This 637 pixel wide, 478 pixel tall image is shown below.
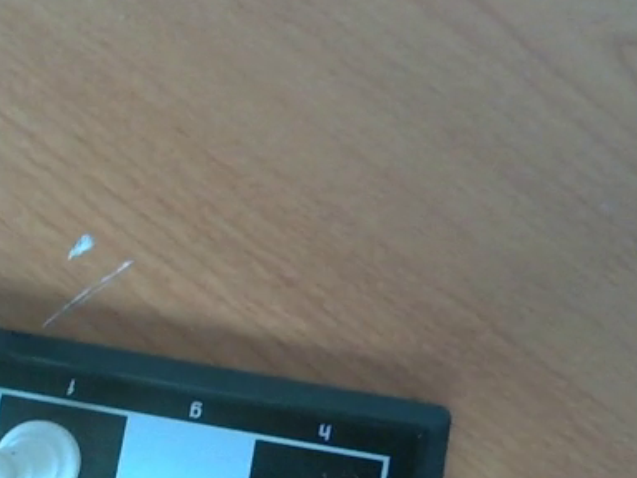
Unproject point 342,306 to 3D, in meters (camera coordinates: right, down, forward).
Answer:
(0.006, 0.019, 0.178)

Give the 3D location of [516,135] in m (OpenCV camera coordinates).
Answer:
(0.056, -0.029, 0.190)

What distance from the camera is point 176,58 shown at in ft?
0.621

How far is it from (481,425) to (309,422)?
5.0 cm

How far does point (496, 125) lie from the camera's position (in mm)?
190

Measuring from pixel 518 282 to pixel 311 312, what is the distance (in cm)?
5.8

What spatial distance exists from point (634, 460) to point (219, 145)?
143 mm

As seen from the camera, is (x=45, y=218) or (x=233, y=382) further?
(x=45, y=218)

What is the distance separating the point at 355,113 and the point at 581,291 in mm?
80

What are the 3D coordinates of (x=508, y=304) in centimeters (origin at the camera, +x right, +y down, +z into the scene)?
(5.2, 1.8, 18.0)

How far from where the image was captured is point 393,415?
0.157m

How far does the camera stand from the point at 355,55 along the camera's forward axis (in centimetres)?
19.2

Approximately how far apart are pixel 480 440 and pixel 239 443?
6.6 cm

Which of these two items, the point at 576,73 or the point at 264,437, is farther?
the point at 576,73

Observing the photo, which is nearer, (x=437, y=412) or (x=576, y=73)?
(x=437, y=412)

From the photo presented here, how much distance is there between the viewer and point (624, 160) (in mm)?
190

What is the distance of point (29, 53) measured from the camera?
0.614ft

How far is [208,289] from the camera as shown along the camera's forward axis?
0.580ft

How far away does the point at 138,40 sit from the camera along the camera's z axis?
0.190 m

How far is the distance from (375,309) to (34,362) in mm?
89

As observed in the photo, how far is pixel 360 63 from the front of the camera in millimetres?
192
